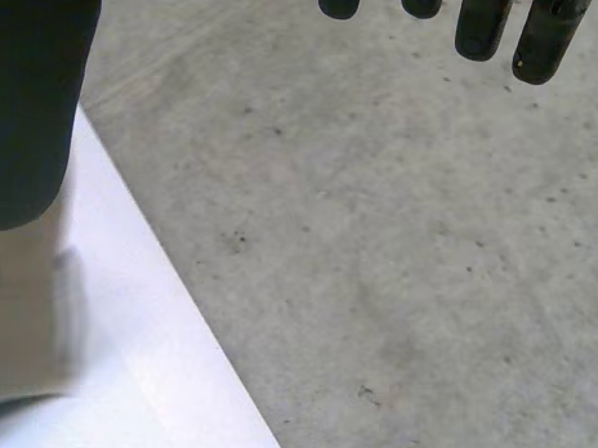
Operator: Based on this photo, what's the distance between the point at (97,317) and the point at (318,240) in cm? Roughly is fine.
Robot: 22cm.
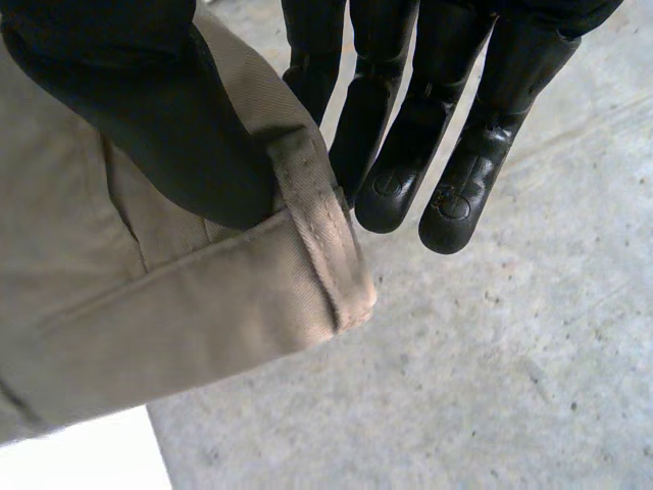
Operator: Based on this photo, what's the distance between the point at (144,437) and the point at (255,374) in cm? Roughly is fine.
Robot: 19cm.
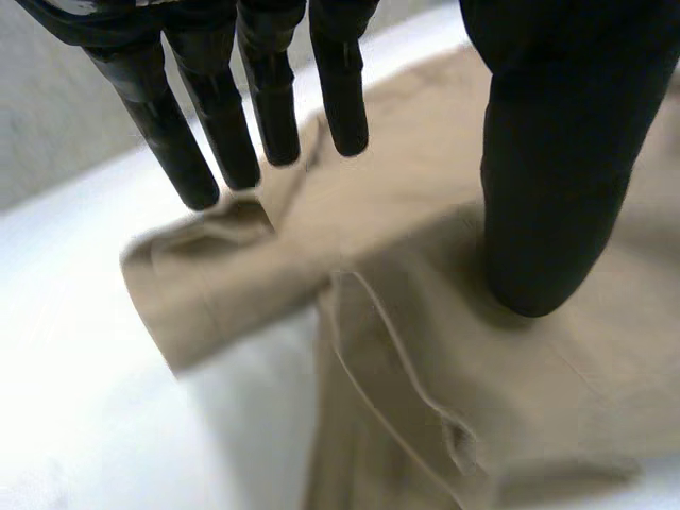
Operator: Based on this photo, what's the distance between the point at (67,152) and the point at (83,131) in cm? Roughly is fine.
Robot: 4cm.
